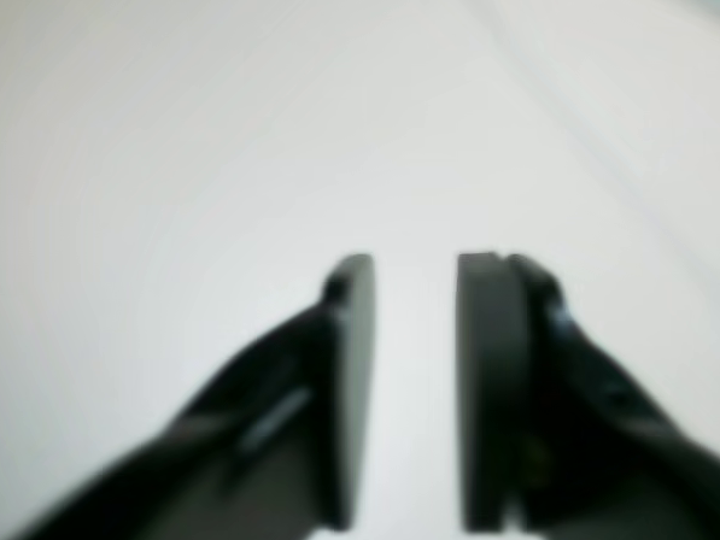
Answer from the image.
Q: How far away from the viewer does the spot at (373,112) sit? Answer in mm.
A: Around 301 millimeters
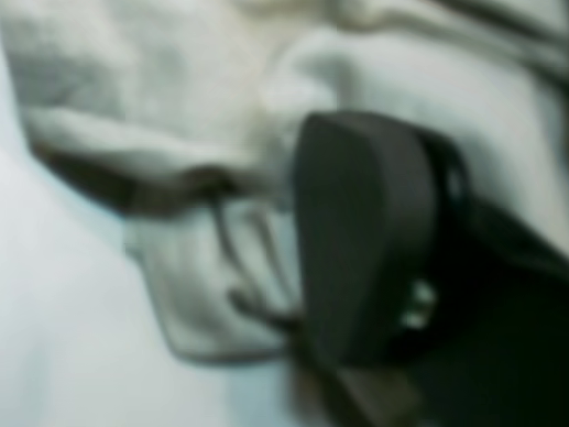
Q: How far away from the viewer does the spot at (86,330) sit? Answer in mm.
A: Around 111 millimeters
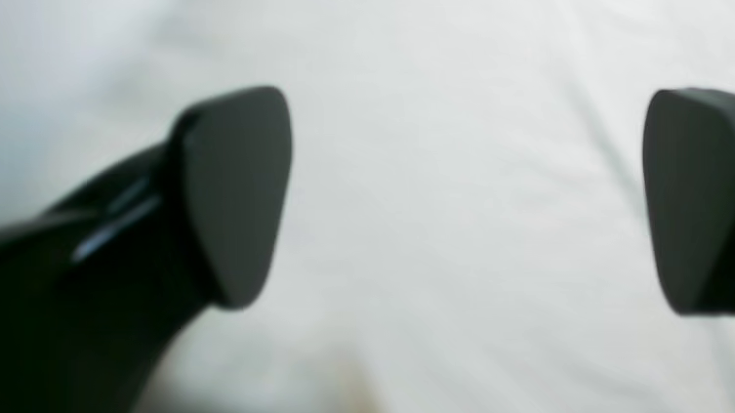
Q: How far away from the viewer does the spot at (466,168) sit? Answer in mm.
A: Around 224 millimeters
